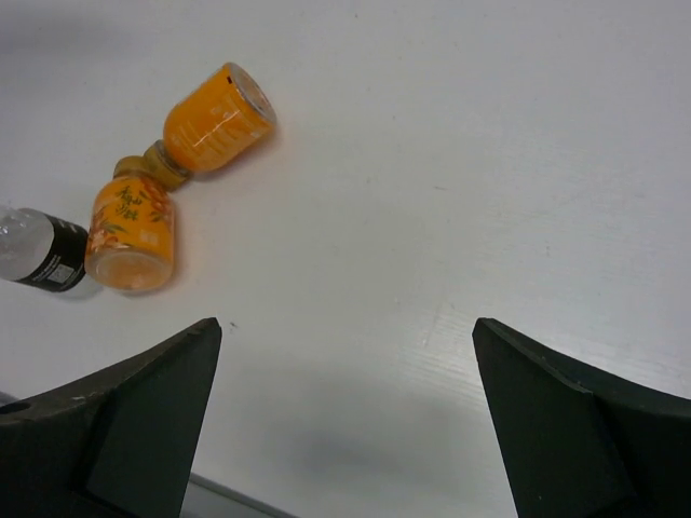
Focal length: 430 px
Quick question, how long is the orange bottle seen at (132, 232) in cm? 10.1 centimetres
